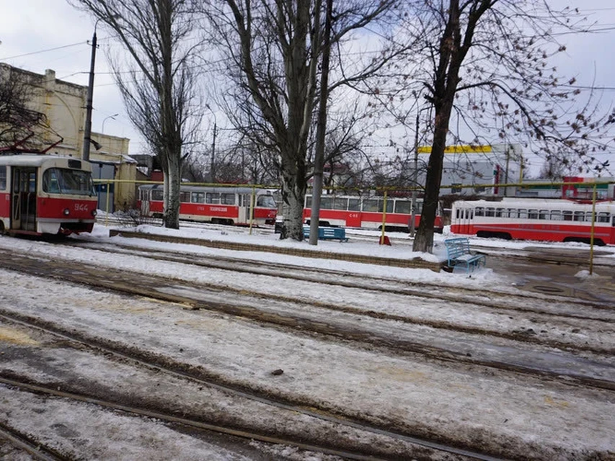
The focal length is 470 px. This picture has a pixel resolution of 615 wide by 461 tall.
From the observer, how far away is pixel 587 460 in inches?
124

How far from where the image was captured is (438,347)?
560cm

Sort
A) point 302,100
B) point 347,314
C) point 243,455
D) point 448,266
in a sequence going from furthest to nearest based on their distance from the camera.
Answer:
1. point 302,100
2. point 448,266
3. point 347,314
4. point 243,455

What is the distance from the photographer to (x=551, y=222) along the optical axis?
32099 millimetres

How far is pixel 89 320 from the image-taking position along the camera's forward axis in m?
5.76

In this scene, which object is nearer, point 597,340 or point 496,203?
point 597,340

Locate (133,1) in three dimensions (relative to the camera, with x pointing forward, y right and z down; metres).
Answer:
(17.93, -6.64, -8.77)

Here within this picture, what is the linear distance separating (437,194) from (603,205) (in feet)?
76.4

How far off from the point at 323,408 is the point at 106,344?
2534mm

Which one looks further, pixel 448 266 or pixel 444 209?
pixel 444 209

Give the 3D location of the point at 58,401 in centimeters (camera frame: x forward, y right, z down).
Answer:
(354, -189, 129)

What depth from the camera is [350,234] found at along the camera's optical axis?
29500mm

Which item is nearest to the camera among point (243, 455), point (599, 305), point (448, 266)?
point (243, 455)

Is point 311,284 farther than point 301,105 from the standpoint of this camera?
No

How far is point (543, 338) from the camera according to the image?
6372 mm

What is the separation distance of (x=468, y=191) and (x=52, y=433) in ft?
144

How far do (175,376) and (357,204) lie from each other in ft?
109

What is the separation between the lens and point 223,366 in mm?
4480

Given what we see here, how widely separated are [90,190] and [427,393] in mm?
14217

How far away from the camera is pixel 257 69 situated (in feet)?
53.5

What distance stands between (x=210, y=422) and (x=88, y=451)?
0.82 metres

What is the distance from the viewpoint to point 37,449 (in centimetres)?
287

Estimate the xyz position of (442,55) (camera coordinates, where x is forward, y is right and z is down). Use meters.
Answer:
(13.12, 3.72, -4.85)
